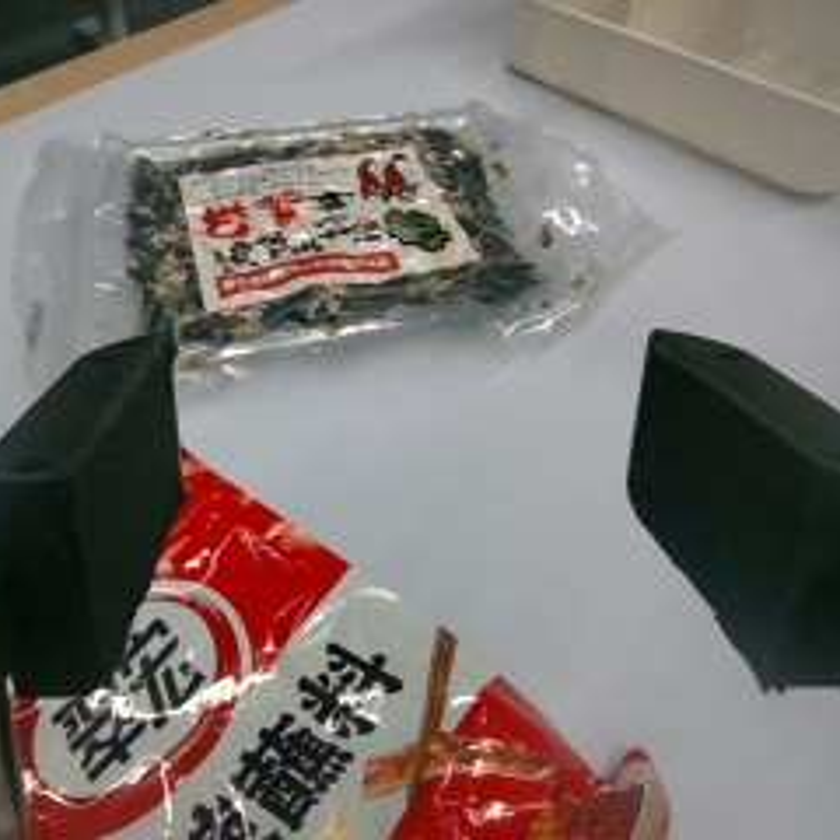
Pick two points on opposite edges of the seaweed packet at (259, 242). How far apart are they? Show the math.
Actual size: about 27.7 cm
Endpoints: (16, 264), (640, 208)
Size in the image = sqrt((640 - 16)^2 + (264 - 208)^2) = 627 px
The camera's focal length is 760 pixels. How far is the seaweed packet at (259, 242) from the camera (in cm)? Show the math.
Distance from the camera = focal length * actual size / size in the image = 760 * 27.7 / 627 = 33.6 cm
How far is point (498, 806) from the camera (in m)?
0.192
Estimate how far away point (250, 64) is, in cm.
46.9
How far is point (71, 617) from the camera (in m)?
0.077
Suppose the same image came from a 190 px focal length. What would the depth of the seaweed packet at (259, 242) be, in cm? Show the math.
Distance from the camera = focal length * actual size / size in the image = 190 * 27.7 / 627 = 8.4 cm
